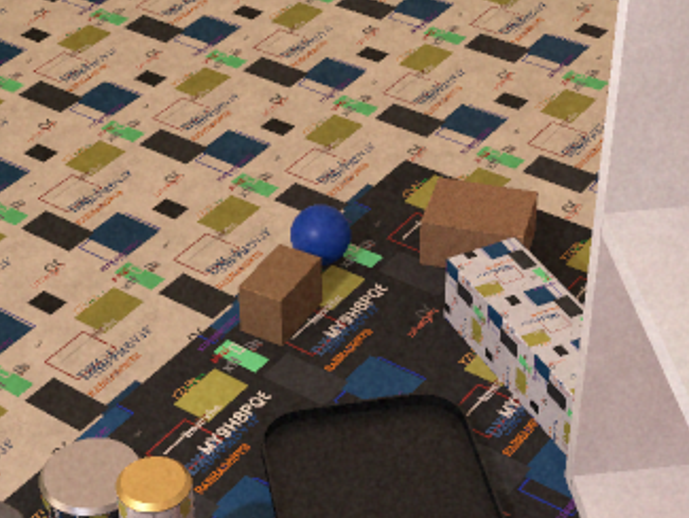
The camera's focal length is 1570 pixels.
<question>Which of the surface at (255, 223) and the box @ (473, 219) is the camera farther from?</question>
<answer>surface at (255, 223)</answer>
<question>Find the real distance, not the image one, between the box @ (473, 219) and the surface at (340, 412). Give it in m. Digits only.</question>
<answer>0.25</answer>
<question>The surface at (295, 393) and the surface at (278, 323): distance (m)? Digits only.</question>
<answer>0.07</answer>
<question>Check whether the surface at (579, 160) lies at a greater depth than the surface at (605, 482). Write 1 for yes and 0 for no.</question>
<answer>1</answer>
